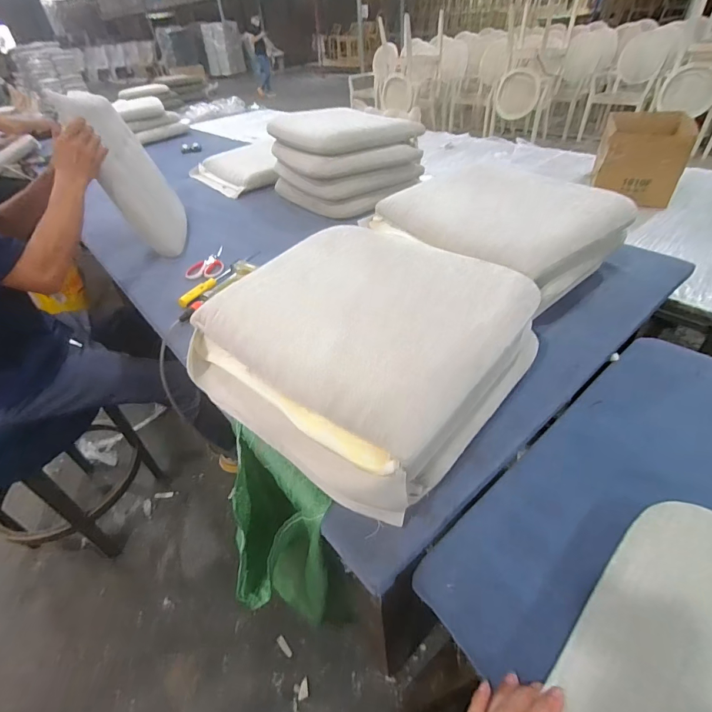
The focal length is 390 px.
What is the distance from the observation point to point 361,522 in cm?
50.4

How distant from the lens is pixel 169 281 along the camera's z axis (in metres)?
1.048

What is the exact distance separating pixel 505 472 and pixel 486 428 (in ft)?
0.239

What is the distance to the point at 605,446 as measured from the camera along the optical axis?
65.2 cm

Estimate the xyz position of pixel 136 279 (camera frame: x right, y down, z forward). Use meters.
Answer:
(-0.604, -0.211, 1.075)

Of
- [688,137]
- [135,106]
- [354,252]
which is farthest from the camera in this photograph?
[135,106]

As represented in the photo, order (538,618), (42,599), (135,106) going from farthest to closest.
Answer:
(135,106) > (42,599) > (538,618)

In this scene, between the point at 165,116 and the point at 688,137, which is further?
the point at 165,116

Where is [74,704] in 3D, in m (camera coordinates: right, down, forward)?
(-0.703, 0.871, 0.975)

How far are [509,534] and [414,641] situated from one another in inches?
28.81

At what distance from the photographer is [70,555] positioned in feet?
4.171

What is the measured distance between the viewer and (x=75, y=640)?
3.594 ft

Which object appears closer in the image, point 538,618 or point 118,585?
point 538,618

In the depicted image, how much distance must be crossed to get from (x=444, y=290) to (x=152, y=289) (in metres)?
0.801

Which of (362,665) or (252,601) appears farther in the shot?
(362,665)

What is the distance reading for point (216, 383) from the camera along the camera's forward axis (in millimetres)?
631

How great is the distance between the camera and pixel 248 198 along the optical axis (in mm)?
1437

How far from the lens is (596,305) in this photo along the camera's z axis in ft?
2.709

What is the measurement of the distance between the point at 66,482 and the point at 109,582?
0.538 meters

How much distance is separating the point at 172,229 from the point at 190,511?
93.0cm

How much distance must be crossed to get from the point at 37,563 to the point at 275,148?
1569mm

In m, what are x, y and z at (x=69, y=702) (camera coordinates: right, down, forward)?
(-0.721, 0.872, 0.981)

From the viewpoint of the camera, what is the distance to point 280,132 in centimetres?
131.9
